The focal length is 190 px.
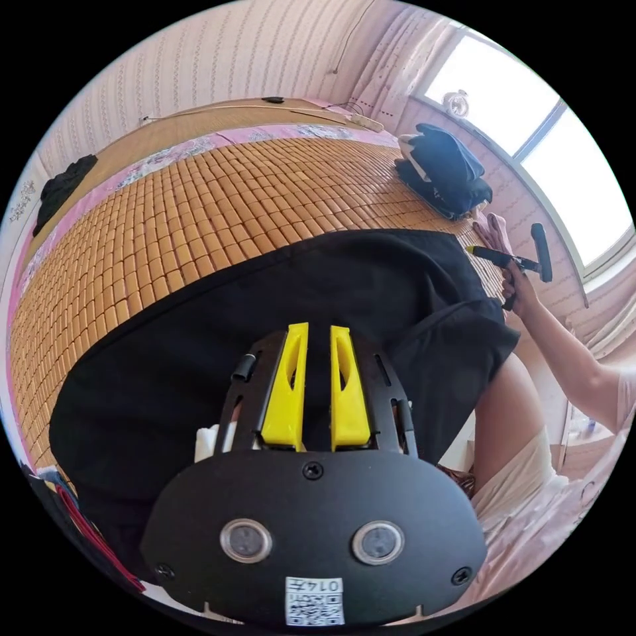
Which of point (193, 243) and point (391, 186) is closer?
point (193, 243)

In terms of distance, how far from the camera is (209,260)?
28.5 cm

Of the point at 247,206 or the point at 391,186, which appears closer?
the point at 247,206

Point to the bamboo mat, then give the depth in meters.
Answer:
(199, 199), 0.320 meters

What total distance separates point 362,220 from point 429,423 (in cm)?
45.2

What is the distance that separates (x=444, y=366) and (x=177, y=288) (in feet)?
1.623

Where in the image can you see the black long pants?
(265, 311)

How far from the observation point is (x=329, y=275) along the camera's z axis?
1.035 feet

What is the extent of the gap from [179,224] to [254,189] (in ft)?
0.632

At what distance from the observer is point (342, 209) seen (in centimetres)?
40.7

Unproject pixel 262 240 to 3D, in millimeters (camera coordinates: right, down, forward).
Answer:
(-107, -159, 325)

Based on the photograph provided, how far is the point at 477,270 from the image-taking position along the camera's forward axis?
492mm

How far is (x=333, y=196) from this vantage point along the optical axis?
41.4cm

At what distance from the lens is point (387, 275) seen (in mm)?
347

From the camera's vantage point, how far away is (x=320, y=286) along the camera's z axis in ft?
1.002

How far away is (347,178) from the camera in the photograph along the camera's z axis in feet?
1.526

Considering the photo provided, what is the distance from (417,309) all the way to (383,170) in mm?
615

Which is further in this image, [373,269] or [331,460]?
[373,269]

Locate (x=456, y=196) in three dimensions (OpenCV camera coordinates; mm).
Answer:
(452, -423, 427)
